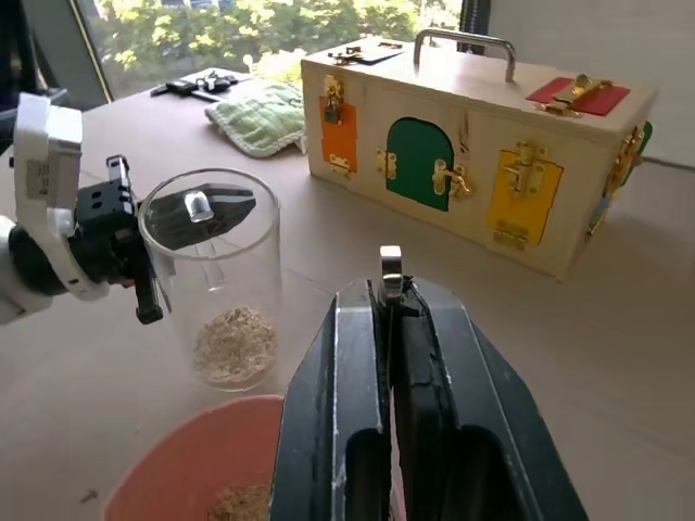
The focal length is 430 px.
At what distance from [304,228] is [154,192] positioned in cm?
18.9

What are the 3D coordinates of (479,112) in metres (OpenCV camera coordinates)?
(0.100, -0.114, 0.317)

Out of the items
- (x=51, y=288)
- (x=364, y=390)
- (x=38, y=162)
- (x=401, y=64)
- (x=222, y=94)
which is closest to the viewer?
(x=364, y=390)

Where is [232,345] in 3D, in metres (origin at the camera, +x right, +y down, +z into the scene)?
(-0.067, 0.048, 0.263)

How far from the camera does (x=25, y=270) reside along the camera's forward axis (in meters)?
0.228

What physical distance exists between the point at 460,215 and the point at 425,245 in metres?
0.040

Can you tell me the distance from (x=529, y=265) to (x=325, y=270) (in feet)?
0.553

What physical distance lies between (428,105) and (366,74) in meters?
0.066

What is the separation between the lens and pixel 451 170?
35.8cm

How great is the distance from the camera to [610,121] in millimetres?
282

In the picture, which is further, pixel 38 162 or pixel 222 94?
pixel 222 94

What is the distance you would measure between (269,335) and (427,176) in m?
0.198

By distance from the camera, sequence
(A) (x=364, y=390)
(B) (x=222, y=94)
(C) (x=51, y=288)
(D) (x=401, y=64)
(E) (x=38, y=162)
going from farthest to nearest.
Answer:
(B) (x=222, y=94) > (D) (x=401, y=64) > (C) (x=51, y=288) > (E) (x=38, y=162) > (A) (x=364, y=390)

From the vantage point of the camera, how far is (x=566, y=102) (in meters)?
0.299

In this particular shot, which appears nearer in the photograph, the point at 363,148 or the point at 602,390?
the point at 602,390

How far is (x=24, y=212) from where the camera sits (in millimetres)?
201

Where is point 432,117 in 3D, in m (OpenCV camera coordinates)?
(0.071, -0.119, 0.345)

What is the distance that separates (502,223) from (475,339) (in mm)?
304

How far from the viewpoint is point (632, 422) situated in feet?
0.838

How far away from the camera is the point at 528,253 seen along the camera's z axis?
35.1 centimetres

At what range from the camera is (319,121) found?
0.432m

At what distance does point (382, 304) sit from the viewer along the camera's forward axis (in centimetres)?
8.4

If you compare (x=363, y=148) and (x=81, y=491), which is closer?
(x=81, y=491)
